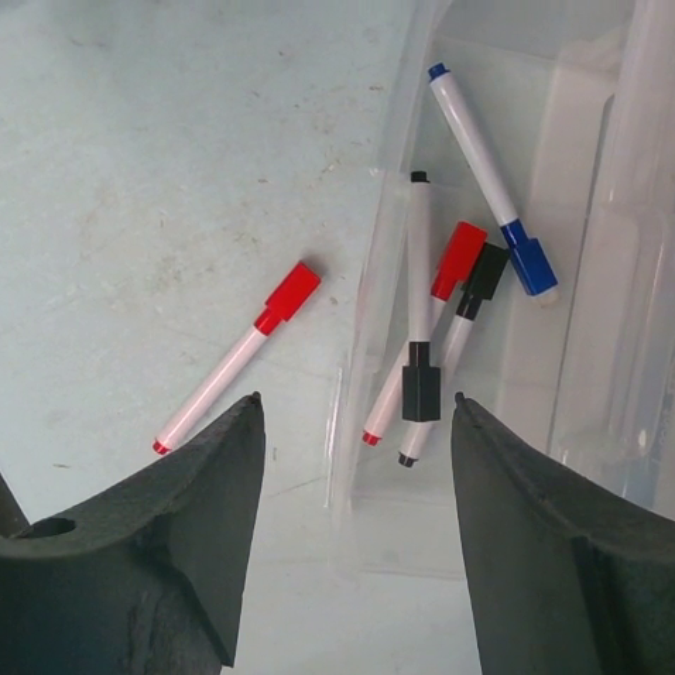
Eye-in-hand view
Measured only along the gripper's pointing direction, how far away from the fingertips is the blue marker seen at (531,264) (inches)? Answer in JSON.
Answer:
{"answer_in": 4.2}
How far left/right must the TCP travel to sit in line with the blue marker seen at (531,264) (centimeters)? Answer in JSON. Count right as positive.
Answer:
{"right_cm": 7.4}
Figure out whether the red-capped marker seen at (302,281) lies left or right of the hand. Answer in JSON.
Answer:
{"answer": "left"}
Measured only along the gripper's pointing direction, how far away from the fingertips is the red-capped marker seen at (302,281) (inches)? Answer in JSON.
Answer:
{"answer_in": 4.0}
